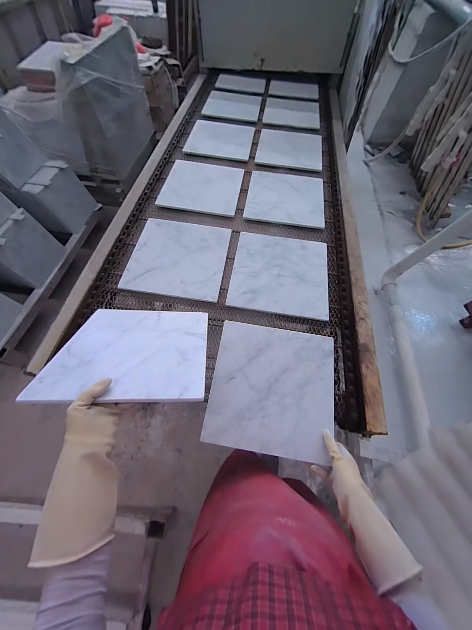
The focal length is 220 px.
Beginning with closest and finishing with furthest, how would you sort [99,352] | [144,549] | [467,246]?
[99,352], [144,549], [467,246]

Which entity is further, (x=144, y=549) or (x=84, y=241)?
(x=84, y=241)

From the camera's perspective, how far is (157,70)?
73.96 inches

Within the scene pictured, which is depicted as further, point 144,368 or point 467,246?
point 467,246

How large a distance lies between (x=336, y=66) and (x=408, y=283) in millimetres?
1448

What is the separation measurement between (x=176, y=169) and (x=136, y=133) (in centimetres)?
127.6

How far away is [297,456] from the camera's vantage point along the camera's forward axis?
50.8 cm

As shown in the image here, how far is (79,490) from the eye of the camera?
1.029 feet

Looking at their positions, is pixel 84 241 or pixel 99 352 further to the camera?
pixel 84 241

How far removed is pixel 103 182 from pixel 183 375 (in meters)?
1.916

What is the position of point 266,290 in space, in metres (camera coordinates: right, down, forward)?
(0.092, -0.075, 0.685)

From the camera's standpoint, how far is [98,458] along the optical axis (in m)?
0.340

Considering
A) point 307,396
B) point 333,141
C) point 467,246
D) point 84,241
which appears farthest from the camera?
point 467,246

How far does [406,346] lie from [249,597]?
1381 mm

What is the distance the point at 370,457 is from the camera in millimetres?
1000

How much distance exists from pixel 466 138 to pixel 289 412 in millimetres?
2053

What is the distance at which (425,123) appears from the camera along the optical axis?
1.848m

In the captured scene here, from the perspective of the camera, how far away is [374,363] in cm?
59.2

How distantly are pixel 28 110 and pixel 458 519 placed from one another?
3049 mm

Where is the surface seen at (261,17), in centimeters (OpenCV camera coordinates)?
(13.4, -158.6, 119.4)

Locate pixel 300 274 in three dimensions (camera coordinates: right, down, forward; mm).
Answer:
(204, -129, 714)

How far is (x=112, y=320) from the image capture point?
0.573 m

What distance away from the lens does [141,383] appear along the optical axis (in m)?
0.414
